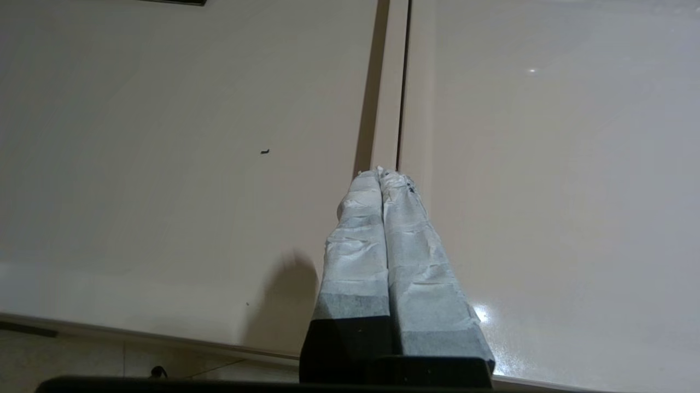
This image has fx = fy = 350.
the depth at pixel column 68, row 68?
Around 10.8 in.
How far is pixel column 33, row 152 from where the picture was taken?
Around 9.5 in.
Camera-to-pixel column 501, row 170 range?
Around 9.2 in.
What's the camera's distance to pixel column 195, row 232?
Around 8.5 in.
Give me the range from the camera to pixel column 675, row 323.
Around 7.5 in.
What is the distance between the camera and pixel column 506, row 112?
Around 10.1 in.
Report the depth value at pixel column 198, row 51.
Around 11.2 in.
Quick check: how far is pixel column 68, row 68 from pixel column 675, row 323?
Around 17.6 in.
